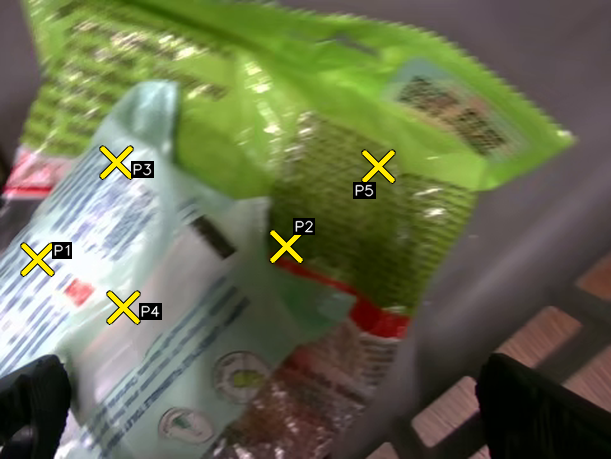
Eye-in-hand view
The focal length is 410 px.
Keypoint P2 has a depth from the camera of 4 inches.
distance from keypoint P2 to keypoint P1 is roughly 2 inches
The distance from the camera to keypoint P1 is 4 inches.
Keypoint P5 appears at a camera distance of 4 inches.
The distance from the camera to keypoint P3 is 4 inches.
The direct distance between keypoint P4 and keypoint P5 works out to 3 inches.
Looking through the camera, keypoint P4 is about 3 inches away.
